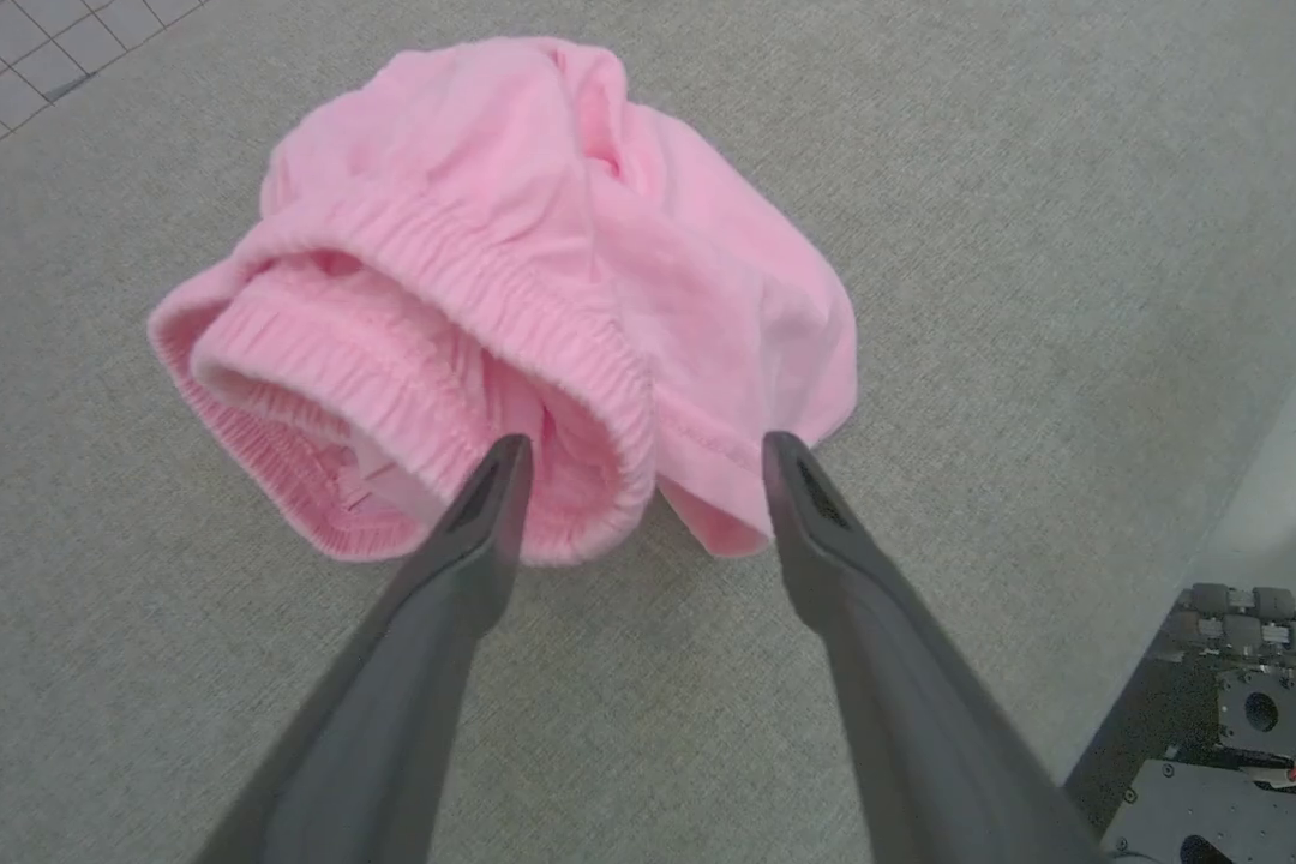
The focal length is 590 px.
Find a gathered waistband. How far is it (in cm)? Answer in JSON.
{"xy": [484, 298], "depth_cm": 10.0}
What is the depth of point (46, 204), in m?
0.229
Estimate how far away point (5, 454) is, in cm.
19.1
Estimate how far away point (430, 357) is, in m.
0.108
